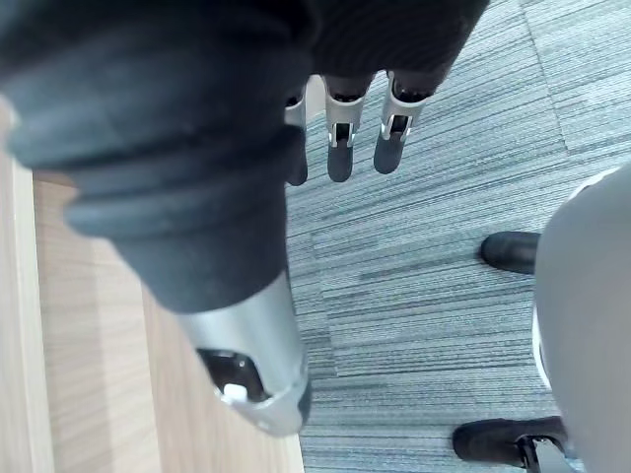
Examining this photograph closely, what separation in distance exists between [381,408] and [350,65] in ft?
2.150

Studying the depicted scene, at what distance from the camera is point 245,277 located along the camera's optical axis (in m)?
0.055

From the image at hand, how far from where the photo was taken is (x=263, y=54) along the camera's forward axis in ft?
0.152

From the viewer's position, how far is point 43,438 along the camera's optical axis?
0.293m

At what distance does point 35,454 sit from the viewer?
0.287 m

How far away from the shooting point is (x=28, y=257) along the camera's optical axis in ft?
1.026

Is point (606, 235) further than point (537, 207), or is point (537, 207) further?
point (537, 207)

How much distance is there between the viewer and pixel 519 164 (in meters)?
0.521

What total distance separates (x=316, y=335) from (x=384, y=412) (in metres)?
0.199

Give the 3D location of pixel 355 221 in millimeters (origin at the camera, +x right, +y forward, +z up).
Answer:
(105, 642, 57)

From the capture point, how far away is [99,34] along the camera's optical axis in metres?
0.036

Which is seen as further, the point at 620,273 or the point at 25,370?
the point at 25,370

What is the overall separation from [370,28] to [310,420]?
73.7 centimetres

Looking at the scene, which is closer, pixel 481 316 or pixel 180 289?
pixel 180 289

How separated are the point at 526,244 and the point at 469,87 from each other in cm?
31.0

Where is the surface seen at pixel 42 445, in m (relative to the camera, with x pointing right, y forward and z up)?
(-0.262, 0.291, -0.198)

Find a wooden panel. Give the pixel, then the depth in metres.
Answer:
(88, 325), 0.655 metres

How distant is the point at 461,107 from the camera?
565 millimetres
